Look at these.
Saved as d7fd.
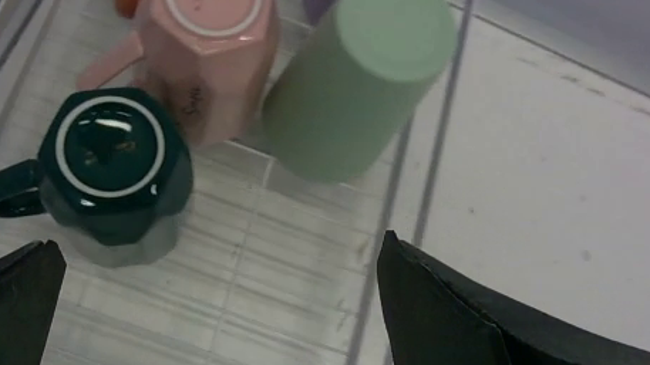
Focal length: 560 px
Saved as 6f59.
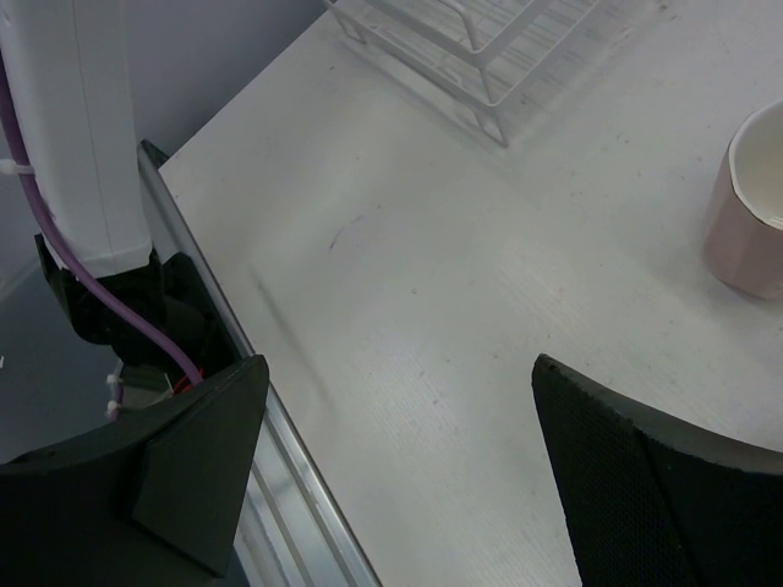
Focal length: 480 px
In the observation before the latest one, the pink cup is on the left.
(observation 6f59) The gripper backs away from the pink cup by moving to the left.
